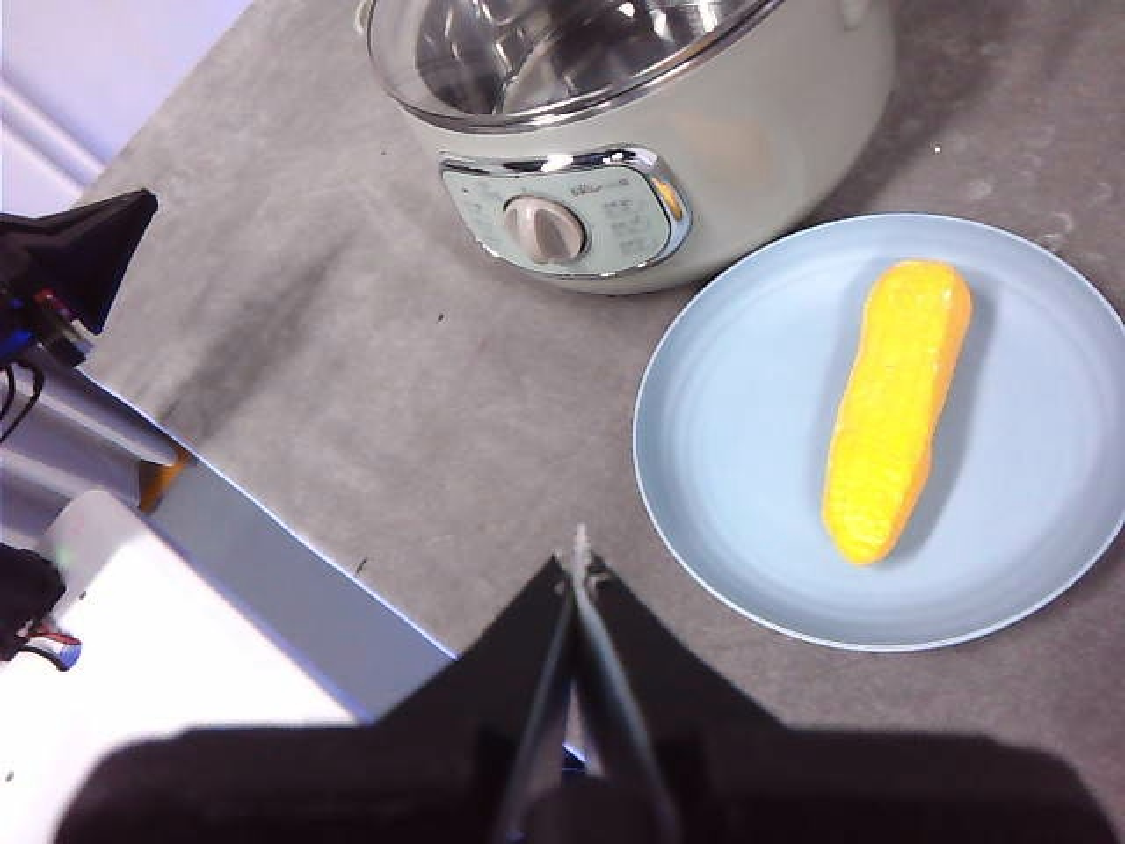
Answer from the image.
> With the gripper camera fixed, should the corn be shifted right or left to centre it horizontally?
Left.
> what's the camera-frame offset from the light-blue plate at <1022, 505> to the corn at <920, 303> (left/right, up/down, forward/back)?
Left by 0.032 meters; up by 0.080 meters; forward by 0.017 meters.
